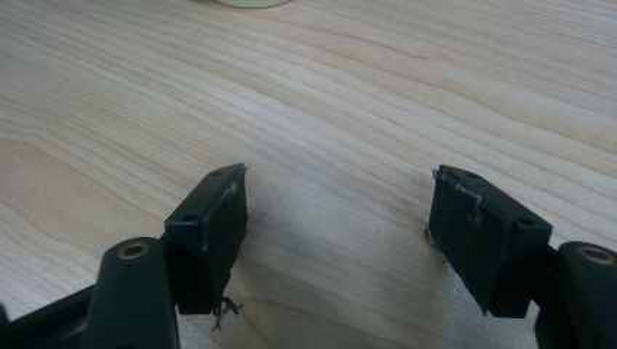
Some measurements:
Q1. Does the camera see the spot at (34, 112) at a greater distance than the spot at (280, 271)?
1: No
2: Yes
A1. 2: Yes

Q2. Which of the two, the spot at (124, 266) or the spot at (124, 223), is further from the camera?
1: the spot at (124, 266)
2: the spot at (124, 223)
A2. 2: the spot at (124, 223)

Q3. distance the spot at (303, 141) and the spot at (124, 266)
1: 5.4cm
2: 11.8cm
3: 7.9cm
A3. 3: 7.9cm

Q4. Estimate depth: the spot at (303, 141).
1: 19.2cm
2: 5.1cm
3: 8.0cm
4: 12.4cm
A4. 4: 12.4cm

